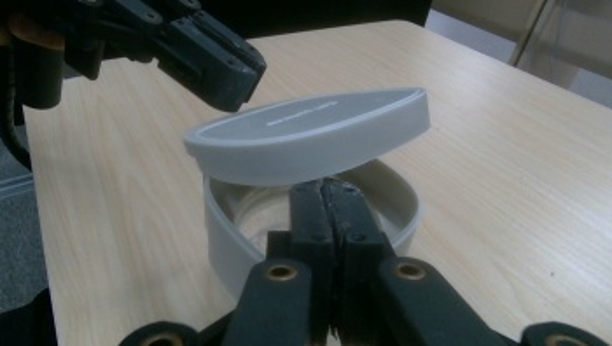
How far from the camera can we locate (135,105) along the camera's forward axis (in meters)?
0.381

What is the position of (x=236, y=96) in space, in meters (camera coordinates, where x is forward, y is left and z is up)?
(0.168, 0.031, 0.034)

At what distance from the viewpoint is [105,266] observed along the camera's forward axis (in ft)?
0.760

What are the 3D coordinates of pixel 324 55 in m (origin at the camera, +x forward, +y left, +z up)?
(0.525, -0.024, 0.161)

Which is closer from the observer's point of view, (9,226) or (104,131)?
(104,131)

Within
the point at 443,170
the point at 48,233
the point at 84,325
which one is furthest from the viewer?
the point at 443,170

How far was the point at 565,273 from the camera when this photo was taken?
266 millimetres

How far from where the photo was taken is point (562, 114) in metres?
0.455

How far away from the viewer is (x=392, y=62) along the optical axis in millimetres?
528

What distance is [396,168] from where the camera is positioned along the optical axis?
0.341m

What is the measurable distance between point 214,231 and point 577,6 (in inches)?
67.51

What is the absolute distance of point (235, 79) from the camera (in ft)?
0.529

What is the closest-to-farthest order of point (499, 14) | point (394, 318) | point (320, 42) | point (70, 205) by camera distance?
point (394, 318)
point (70, 205)
point (320, 42)
point (499, 14)

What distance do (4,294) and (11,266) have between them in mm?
84

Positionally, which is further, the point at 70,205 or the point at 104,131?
the point at 104,131

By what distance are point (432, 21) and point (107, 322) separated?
196.9cm

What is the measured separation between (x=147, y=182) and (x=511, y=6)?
171.0 cm

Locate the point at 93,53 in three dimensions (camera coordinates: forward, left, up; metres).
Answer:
(0.160, 0.092, 0.052)

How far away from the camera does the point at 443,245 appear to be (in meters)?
0.275

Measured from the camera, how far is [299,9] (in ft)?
3.470

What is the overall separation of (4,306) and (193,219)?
90.1 centimetres

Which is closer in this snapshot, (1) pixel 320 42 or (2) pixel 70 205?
(2) pixel 70 205

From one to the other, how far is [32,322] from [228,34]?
277 mm
